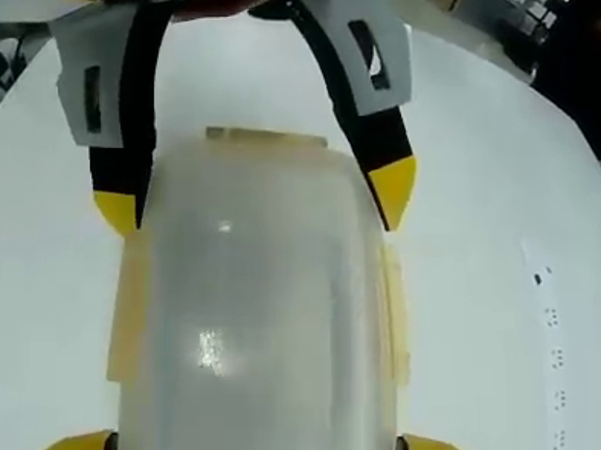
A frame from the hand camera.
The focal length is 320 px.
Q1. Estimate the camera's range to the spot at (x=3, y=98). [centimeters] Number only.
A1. 24.0

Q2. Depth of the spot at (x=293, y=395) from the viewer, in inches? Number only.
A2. 5.9

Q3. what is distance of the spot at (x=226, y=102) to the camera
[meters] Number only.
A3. 0.274

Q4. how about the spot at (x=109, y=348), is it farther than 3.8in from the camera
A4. Yep

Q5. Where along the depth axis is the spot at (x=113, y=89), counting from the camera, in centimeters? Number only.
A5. 9.2

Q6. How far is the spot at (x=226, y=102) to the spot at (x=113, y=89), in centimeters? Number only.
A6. 19.2

